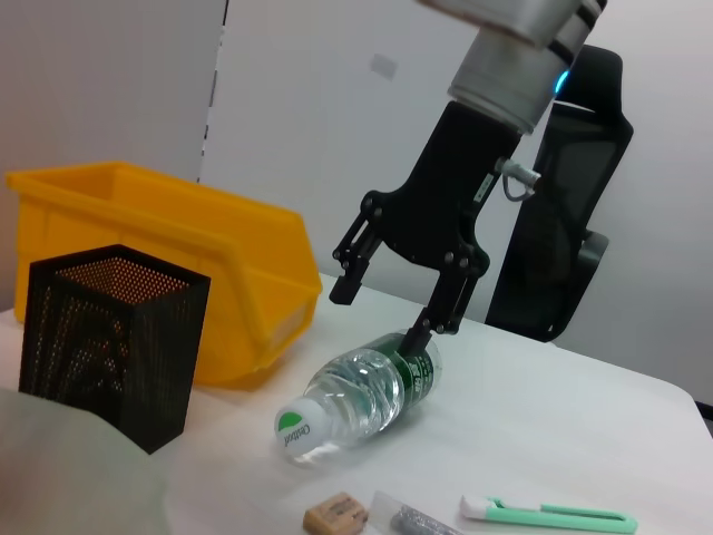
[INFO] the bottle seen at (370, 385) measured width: 2.3 in
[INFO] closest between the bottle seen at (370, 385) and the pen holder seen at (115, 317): The pen holder
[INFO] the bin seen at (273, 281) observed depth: 23.4 in
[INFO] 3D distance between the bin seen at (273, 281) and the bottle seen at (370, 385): 6.8 in
